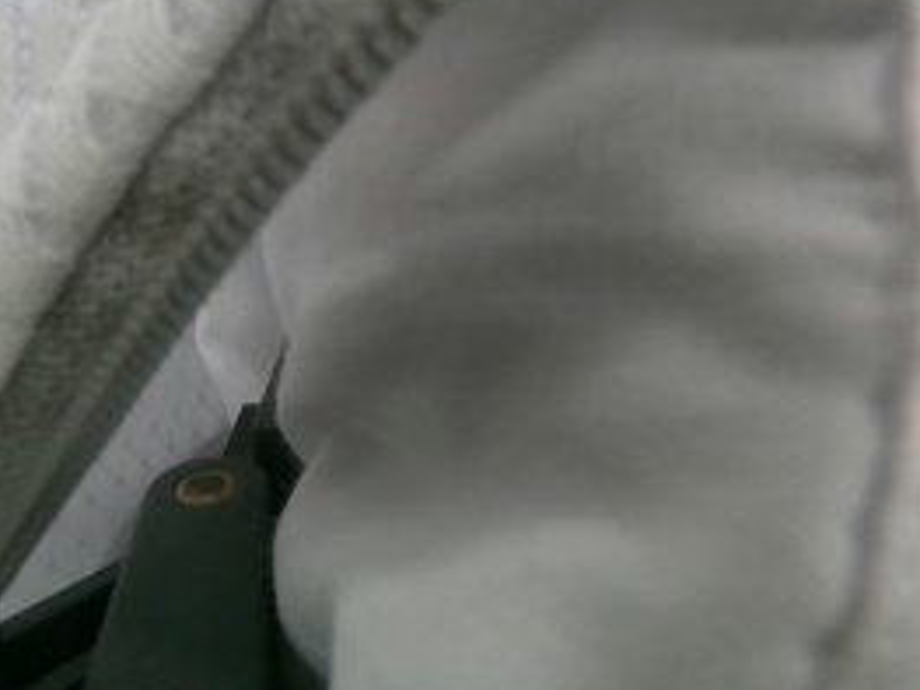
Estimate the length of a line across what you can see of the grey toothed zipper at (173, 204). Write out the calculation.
Actual size: about 1.2 cm
Edges: (137, 175), (235, 254)
Size in pixels = sqrt((235 - 137)^2 + (254 - 175)^2) = 126 px
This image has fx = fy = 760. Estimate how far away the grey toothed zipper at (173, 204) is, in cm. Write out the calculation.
Depth = focal length * actual size / size in pixels = 760 * 1.2 / 126 = 7.2 cm
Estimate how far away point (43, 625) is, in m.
0.07
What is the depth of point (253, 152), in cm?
7.3
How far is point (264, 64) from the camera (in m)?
0.07
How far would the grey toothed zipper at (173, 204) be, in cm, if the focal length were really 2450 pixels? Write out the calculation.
Depth = focal length * actual size / size in pixels = 2450 * 1.2 / 126 = 23.3 cm
